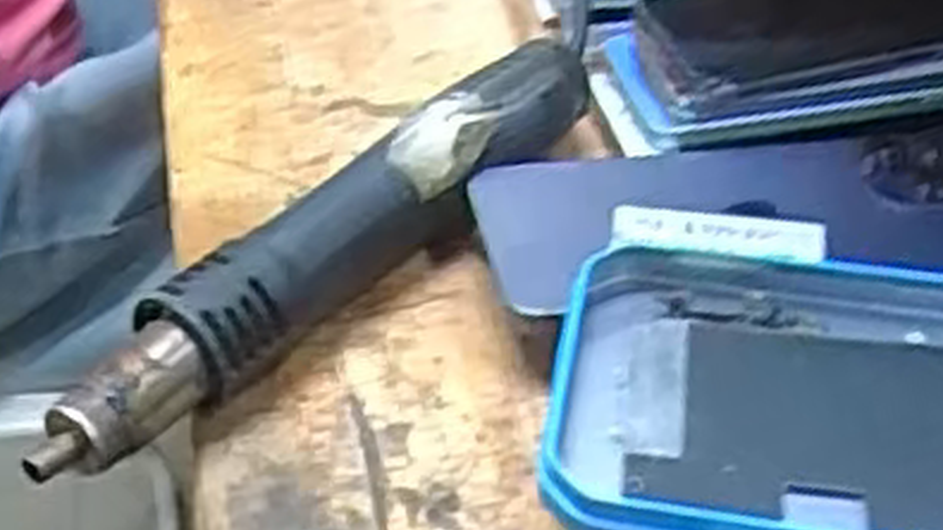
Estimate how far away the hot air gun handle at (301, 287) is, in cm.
42.3
